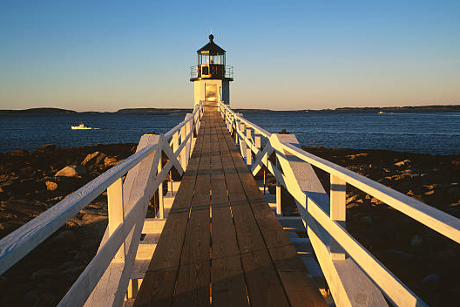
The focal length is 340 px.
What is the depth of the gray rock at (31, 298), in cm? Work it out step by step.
Opposite edges: (24, 297), (40, 297)
Physical size ≈ 27.0 cm
Size in pixels = 40 - 24 = 16 px
Distance = focal length × physical size / size in pixels = 340 × 27.0 / 16 = 573.8 cm
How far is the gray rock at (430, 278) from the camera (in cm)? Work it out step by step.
Opposite edges: (422, 280), (440, 276)
Physical size ≈ 31.5 cm
Size in pixels = √((440 - 422)² + (280 - 276)²) = 18 px
Distance = focal length × physical size / size in pixels = 340 × 31.5 / 18 = 595.0 cm
